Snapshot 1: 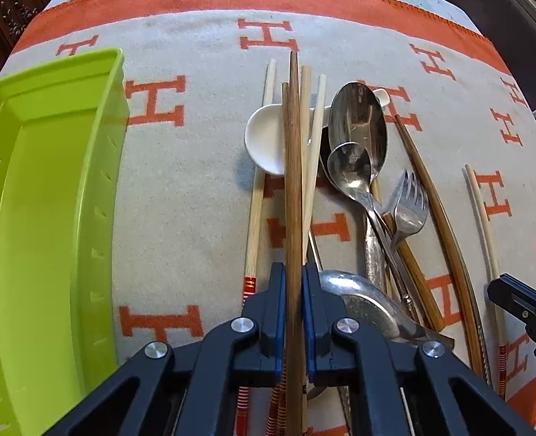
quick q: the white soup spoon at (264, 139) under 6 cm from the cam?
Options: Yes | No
No
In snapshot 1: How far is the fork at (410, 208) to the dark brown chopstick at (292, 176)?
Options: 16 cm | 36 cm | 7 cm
7 cm
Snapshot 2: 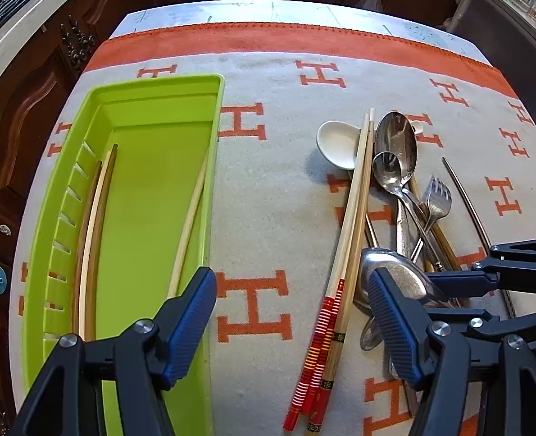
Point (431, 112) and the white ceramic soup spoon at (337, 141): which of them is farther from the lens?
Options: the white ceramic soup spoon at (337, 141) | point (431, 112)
point (431, 112)
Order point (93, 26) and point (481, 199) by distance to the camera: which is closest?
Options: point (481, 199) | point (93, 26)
point (481, 199)
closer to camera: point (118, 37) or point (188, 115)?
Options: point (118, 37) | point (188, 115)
point (188, 115)
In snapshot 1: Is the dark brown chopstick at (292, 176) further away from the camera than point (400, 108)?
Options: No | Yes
No
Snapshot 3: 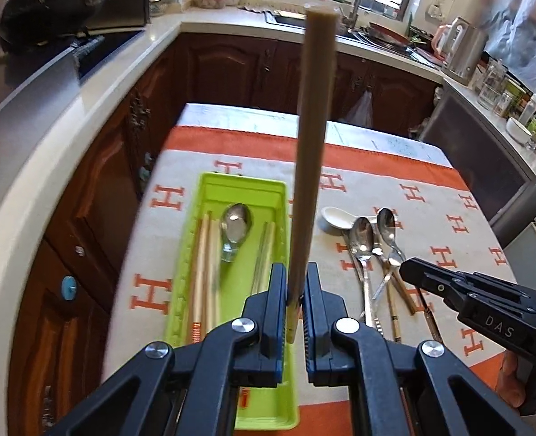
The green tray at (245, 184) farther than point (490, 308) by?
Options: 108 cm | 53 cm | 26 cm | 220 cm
26 cm
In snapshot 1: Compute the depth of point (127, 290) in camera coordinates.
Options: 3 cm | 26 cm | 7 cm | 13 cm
13 cm
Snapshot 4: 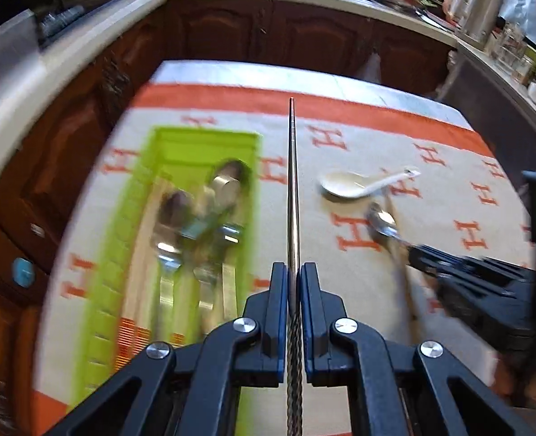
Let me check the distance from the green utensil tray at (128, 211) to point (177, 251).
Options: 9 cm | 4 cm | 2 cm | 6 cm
6 cm
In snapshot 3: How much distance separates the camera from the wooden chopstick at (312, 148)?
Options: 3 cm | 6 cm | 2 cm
6 cm
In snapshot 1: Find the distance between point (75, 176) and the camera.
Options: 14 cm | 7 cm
14 cm
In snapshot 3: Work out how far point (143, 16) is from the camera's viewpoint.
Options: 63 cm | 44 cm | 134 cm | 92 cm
63 cm
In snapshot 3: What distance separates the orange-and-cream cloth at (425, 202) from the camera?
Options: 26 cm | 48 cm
48 cm
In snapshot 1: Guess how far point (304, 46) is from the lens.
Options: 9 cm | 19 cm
19 cm
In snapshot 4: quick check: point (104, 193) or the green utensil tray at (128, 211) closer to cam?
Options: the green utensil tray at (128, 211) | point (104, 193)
the green utensil tray at (128, 211)
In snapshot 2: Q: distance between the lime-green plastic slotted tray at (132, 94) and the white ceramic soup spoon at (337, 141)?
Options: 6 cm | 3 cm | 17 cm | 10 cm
17 cm
